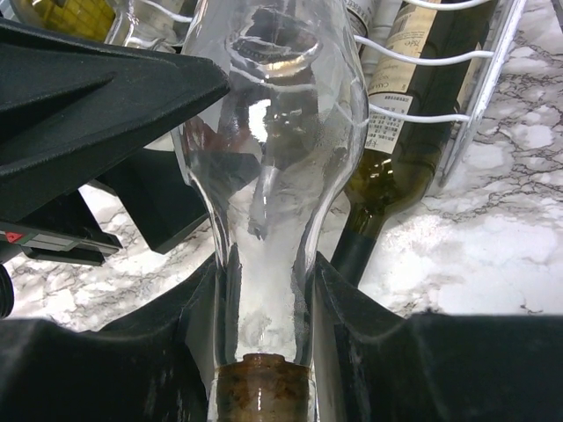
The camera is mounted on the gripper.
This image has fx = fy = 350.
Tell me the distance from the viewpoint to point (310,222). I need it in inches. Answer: 4.6
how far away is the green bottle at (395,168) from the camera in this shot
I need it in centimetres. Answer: 25.2
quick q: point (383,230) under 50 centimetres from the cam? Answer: Yes
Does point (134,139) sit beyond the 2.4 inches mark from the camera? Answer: Yes
